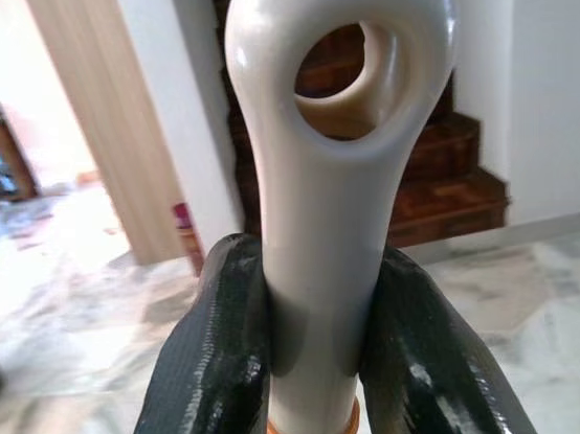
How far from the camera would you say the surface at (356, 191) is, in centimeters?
6.1 cm
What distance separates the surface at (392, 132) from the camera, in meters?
0.061 m
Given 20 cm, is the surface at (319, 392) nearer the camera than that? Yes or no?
Yes
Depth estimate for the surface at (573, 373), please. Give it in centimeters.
92.9 cm
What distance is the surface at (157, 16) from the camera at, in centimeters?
104.8 cm
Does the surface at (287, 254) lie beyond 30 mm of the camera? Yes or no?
Yes
